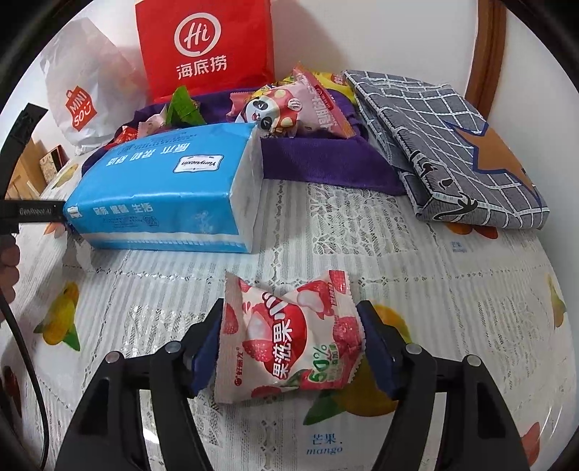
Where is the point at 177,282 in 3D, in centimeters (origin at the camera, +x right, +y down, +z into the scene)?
(-7.6, 2.3, 13.0)

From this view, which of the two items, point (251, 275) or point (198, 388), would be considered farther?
point (251, 275)

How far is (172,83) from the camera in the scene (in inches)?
10.60

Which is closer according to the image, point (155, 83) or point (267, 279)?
point (267, 279)

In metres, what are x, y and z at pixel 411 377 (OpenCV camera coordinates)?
(0.039, 0.044, 0.057)

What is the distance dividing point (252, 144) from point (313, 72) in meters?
0.325

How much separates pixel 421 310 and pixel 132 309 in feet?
0.615

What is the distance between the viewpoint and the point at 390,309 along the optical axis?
0.120 metres

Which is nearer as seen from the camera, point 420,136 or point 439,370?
point 439,370

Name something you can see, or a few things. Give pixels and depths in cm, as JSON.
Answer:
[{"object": "grey checked folded cloth", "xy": [445, 145], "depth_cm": 21.0}, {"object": "pink lychee-print snack packet", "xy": [289, 337], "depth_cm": 9.2}]

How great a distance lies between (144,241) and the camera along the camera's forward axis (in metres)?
0.132

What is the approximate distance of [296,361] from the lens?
88 millimetres

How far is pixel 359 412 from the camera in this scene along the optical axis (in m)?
0.084

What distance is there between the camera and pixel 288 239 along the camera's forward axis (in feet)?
0.497

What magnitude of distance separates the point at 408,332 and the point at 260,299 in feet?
0.284

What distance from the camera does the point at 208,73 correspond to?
0.864ft

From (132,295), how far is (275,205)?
128 mm

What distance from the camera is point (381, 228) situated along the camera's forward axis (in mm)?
159
